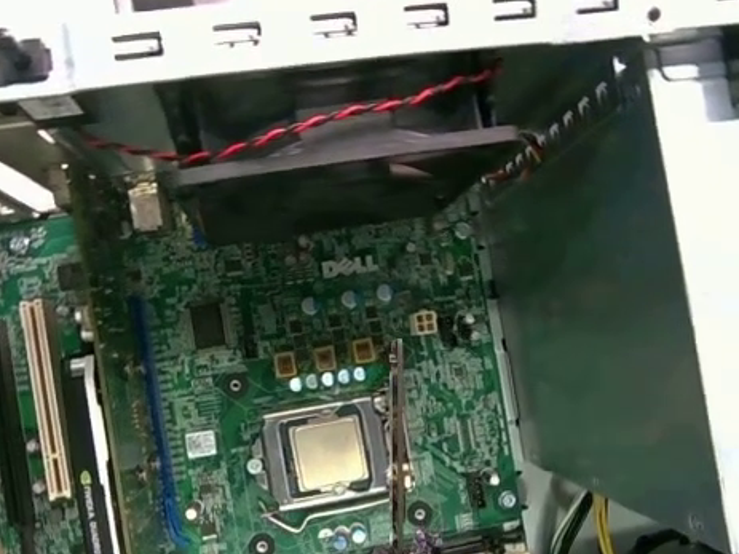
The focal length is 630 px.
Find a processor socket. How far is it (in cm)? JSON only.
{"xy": [323, 452], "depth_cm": 28.9}
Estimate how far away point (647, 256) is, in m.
0.184
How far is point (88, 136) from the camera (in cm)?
16.4
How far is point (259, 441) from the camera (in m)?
0.288
